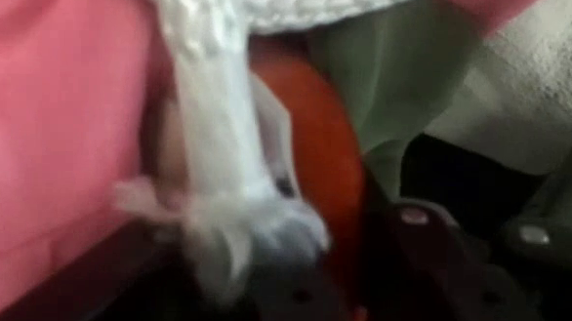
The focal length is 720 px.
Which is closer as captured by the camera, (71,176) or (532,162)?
(71,176)

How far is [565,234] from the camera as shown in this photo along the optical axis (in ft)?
0.429

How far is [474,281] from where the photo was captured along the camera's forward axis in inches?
4.29

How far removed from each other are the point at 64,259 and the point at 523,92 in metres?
0.140

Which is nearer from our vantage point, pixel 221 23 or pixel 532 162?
pixel 221 23

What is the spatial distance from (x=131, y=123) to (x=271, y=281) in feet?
0.113

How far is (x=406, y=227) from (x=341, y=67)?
0.126ft

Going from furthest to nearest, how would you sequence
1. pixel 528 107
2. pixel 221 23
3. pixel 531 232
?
pixel 528 107 → pixel 531 232 → pixel 221 23

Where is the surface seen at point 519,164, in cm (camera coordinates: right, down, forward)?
(6.5, 0.0, 21.9)

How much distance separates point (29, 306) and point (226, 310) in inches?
1.22

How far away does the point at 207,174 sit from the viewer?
11.1 centimetres

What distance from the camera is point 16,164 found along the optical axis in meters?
0.115

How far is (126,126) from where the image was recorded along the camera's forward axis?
4.53 inches

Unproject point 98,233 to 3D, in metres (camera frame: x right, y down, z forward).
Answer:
(-0.032, 0.012, 0.119)

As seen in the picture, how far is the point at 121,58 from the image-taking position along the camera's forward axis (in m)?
0.111

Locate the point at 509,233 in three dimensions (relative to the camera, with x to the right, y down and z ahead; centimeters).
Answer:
(3.7, 1.2, 13.1)

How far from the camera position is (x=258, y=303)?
9.9 centimetres

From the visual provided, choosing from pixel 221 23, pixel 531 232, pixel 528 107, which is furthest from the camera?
pixel 528 107

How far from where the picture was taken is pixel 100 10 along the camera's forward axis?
11.0 centimetres

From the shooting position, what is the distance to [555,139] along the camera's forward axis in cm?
21.4

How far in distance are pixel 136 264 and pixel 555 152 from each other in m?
0.144

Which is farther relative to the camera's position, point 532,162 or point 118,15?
point 532,162

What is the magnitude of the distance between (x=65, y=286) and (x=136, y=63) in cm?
3.6
